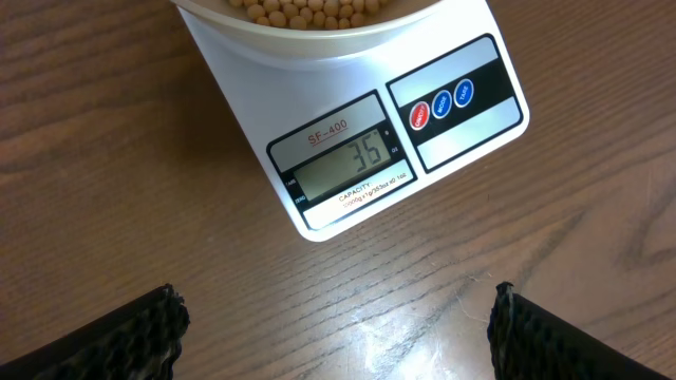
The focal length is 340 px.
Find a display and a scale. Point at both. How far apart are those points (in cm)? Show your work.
Display: pixel (362, 154), depth: about 19.1 cm
Scale: pixel (364, 126), depth: about 18.9 cm
Gap across the image: about 1.6 cm
Depth gap = 19.1 - 18.9 = 0.2 cm
Straight-line distance = sqrt(gap across the image^2 + depth gap^2) = sqrt(1.6^2 + 0.2^2) = 1.6 cm
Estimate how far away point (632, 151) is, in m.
0.224
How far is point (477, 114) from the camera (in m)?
0.197
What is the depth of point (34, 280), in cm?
19.2
